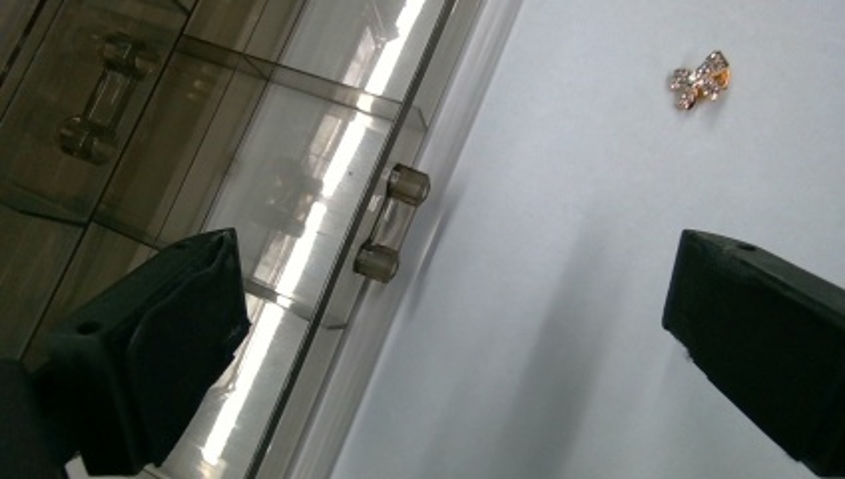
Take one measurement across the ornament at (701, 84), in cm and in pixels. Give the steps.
Actual size ≈ 1.1 cm
Opposite edges: (694, 68), (710, 101)
Apparent size = sqrt((710 - 694)^2 + (101 - 68)^2) = 37 px
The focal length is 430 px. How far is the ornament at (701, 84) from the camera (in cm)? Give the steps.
Depth = focal length * actual size / apparent size = 430 * 1.1 / 37 = 12.8 cm
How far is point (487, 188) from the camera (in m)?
0.14
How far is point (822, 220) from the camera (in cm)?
12.5
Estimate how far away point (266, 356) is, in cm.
14.8
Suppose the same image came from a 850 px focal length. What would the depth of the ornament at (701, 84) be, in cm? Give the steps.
Depth = focal length * actual size / apparent size = 850 * 1.1 / 37 = 25.3 cm
